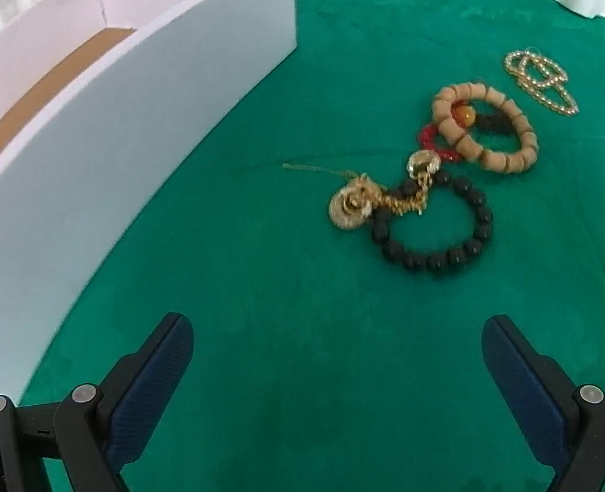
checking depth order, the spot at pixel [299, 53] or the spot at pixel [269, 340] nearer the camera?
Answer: spot at pixel [269, 340]
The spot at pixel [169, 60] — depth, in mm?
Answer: 182
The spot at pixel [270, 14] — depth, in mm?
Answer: 243
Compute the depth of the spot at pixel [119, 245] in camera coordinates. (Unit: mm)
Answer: 209
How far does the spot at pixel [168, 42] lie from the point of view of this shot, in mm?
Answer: 174
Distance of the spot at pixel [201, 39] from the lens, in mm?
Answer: 195
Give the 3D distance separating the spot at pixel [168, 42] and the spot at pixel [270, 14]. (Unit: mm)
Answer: 110
